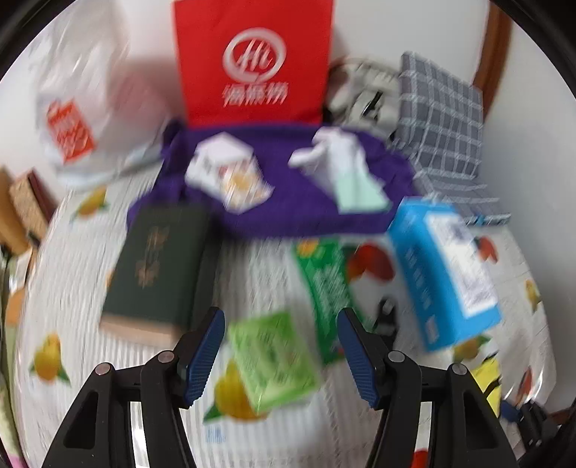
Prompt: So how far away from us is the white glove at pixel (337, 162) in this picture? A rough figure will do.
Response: 29 cm

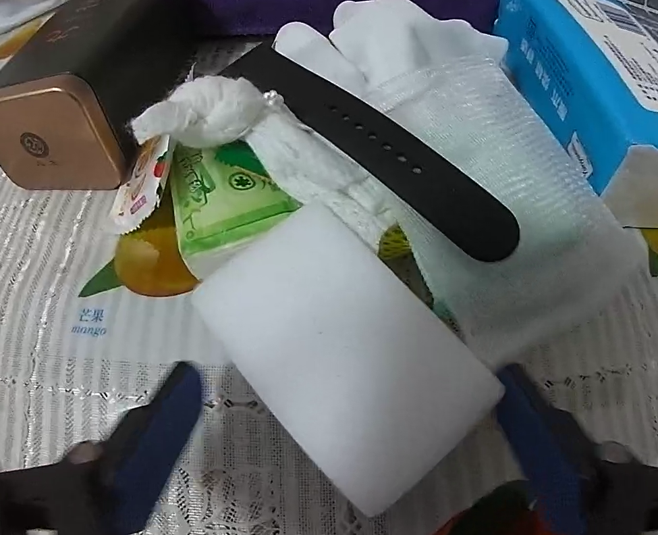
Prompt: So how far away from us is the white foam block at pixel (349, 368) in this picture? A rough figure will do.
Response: 10 cm

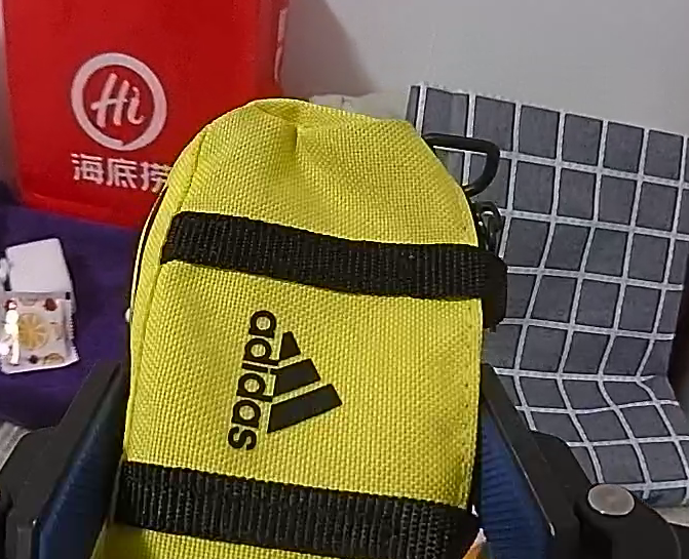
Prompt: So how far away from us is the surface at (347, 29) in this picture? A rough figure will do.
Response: 56 cm

